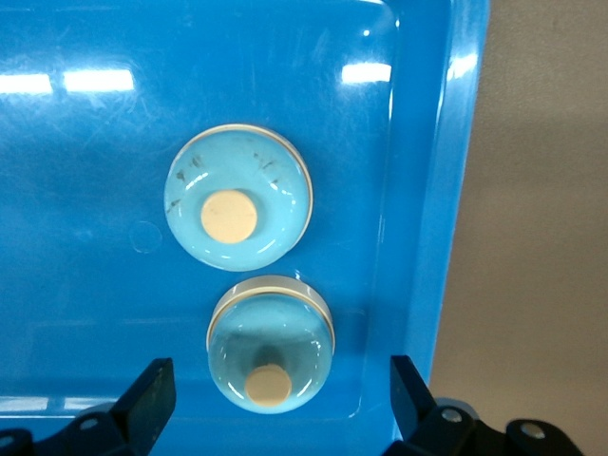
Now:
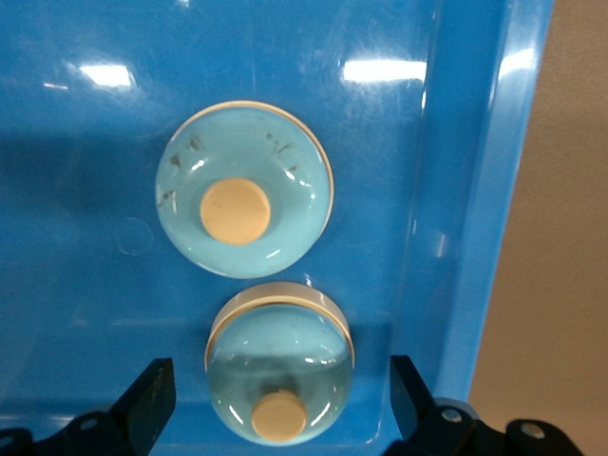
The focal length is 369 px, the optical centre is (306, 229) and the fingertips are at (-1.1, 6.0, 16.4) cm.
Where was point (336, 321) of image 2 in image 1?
[319, 309]
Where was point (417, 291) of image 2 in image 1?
[387, 282]
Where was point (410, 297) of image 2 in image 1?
[382, 288]
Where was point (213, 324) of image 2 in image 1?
[214, 311]
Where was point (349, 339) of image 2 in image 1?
[329, 324]
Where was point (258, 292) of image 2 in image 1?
[252, 283]
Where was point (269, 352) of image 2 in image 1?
[259, 333]
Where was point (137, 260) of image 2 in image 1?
[148, 257]
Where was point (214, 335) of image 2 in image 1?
[214, 321]
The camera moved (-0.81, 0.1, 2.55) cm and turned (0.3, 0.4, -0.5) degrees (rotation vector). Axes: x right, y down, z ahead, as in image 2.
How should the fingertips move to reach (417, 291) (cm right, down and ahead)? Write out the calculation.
Same point in image 1: (387, 282)
Lens distortion: small
With the camera's turn undone = (387, 282) rotated by (-0.3, -0.4, 0.5) degrees = (384, 285)
Shift in x = 384 - 417 = -33 px
Pixels from centre = 384 - 306 = 78 px
Depth = (focal length × move right - pixels from centre × move ahead) / shift = (369 × (-0.81) - 78 × 2.55) / (-33) = (-298.89 - 198.9) / (-33) = -497.79 / (-33) = 15.1 cm
Right of the camera = (x - centre x) × depth / focal length = (417 - 306) × 15.1 / 369 = 4.5 cm
Down from the camera = (y - centre y) × depth / focal length = (291 - 229) × 15.1 / 369 = 2.5 cm
From the fingertips = (right, down, depth) - fingertips = (4.5, 2.5, 15.1) - (-1.1, 6.0, 16.4) = (5.6, -3.5, -1.3) cm
Would closing now pinch that exact spot? no
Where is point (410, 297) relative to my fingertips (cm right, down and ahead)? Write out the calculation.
Same point in image 1: (382, 288)
Lens distortion: small
With the camera's turn undone = (382, 288) rotated by (-0.3, -0.4, 0.5) degrees = (379, 291)
Shift in x = 379 - 410 = -31 px
Pixels from centre = 379 - 306 = 73 px
Depth = (focal length × move right - pixels from centre × move ahead) / shift = (369 × (-0.81) - 73 × 2.55) / (-31) = (-298.89 - 186.15) / (-31) = -485.04 / (-31) = 15.6 cm
Right of the camera = (x - centre x) × depth / focal length = (410 - 306) × 15.6 / 369 = 4.4 cm
Down from the camera = (y - centre y) × depth / focal length = (297 - 229) × 15.6 / 369 = 2.9 cm
From the fingertips = (right, down, depth) - fingertips = (4.4, 2.9, 15.6) - (-1.1, 6.0, 16.4) = (5.5, -3.1, -0.8) cm
Would closing now pinch that exact spot? no
